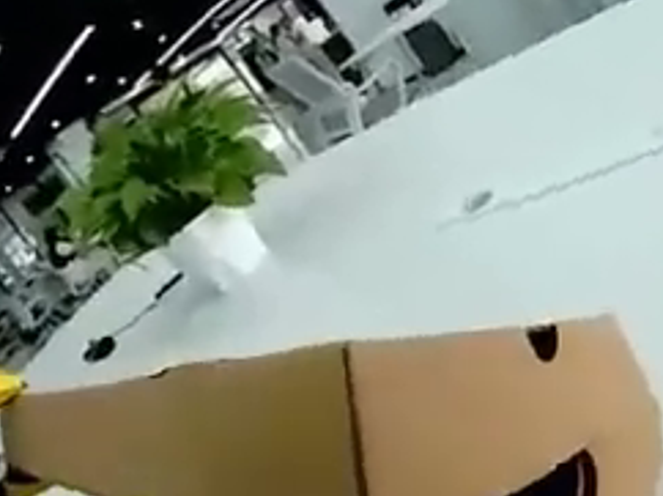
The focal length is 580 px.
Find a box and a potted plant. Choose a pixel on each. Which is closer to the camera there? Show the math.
Box: pixel (349, 450), depth ≈ 10.3 cm
Potted plant: pixel (179, 168), depth ≈ 85.4 cm
Comparison: 10.3 < 85.4
Closer: box
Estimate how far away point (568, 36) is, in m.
0.892
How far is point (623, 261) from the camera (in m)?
0.367
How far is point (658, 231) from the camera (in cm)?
36.1
